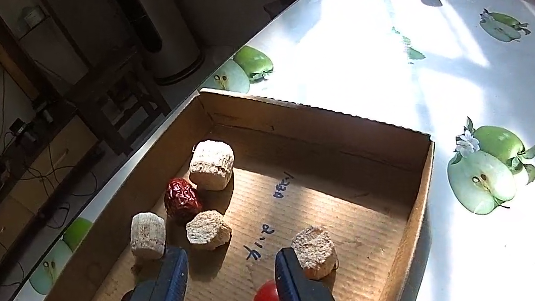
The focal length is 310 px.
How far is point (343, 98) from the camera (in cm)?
26.9
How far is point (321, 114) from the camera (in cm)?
21.3
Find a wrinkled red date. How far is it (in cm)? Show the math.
Location: (181, 201)
Edges: (165, 206), (196, 193)
Span in the image = √((196 - 165)² + (206 - 193)²) = 34 px
Actual span ≈ 2.6 cm
Distance = focal length × actual span / span in the image = 310 × 2.6 / 34 = 23.7 cm
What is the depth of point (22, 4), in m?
1.268
